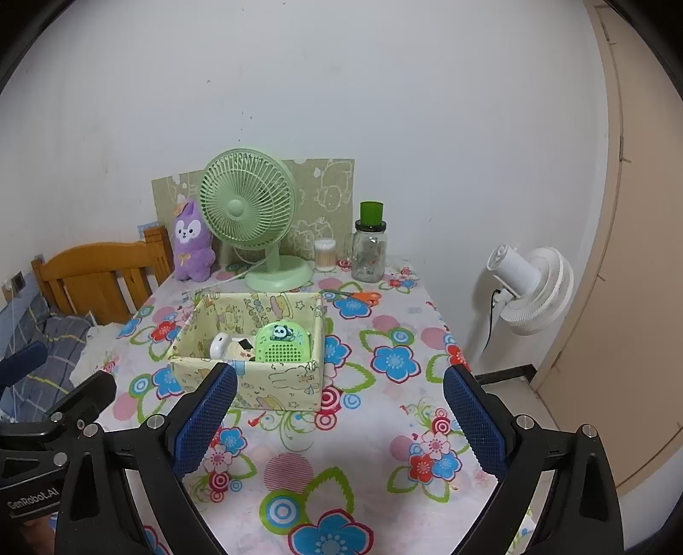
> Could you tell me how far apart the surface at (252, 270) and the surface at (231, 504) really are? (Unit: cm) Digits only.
53.2
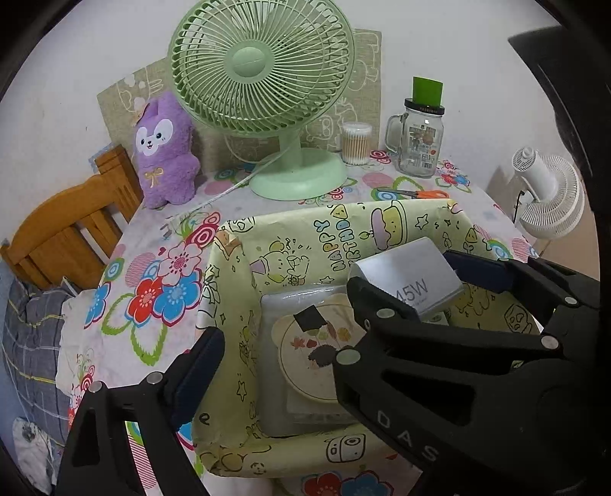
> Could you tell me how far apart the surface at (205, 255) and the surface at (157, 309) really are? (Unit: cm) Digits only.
9.3
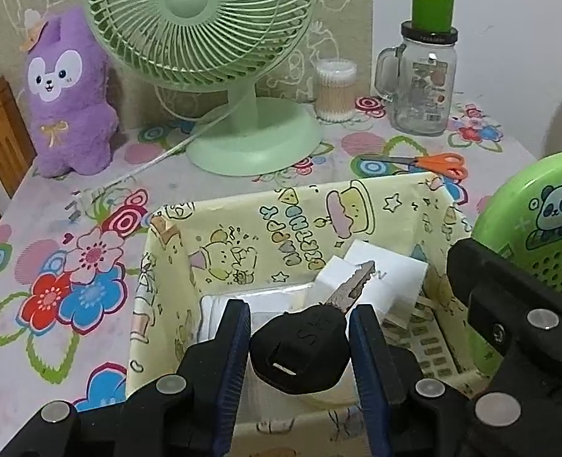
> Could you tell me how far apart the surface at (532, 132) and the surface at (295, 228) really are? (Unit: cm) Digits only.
69.8
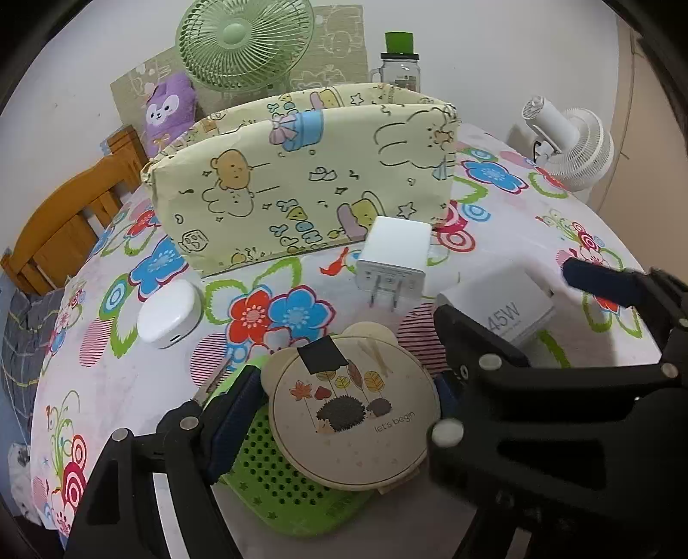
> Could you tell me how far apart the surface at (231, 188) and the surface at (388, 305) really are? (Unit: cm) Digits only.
11.3
